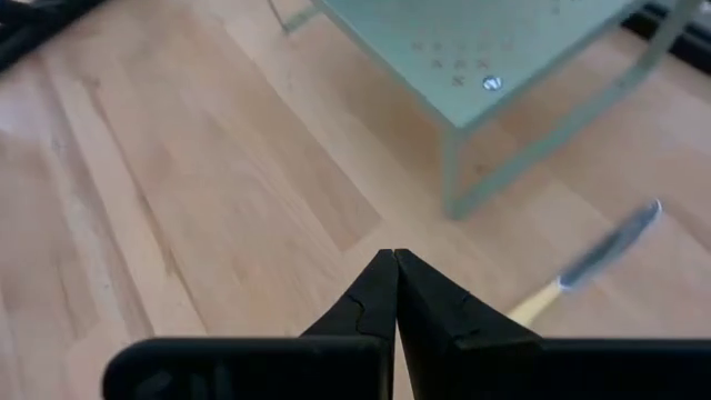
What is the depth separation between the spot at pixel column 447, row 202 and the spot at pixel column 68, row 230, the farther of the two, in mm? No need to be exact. about 100 mm
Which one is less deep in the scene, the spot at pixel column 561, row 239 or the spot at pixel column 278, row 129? the spot at pixel column 561, row 239
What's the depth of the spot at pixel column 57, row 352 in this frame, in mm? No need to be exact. about 351 mm
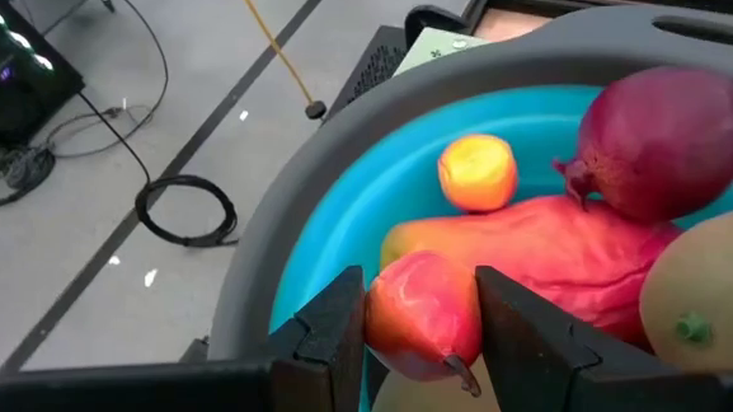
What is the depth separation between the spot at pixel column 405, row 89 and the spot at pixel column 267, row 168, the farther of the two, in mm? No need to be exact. about 1419 mm
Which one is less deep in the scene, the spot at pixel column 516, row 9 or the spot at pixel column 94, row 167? the spot at pixel column 516, row 9
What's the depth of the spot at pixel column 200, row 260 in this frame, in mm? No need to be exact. about 1413 mm
